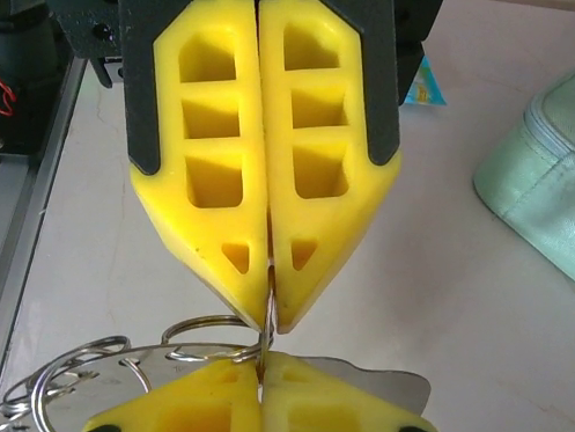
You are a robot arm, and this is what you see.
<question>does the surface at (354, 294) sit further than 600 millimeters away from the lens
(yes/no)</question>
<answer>no</answer>
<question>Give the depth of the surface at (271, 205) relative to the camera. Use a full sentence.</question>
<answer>The range from the camera to the surface at (271, 205) is 8.3 centimeters.</answer>
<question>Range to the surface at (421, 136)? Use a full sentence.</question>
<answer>The distance between the lens and the surface at (421, 136) is 45.8 centimeters.</answer>
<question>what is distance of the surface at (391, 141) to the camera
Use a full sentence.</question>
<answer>The camera sees the surface at (391, 141) at a depth of 8.7 centimeters.</answer>
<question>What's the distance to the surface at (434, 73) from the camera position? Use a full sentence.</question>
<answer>The z-distance from the camera to the surface at (434, 73) is 52.8 centimeters.</answer>
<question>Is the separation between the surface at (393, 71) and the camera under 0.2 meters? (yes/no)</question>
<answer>yes</answer>
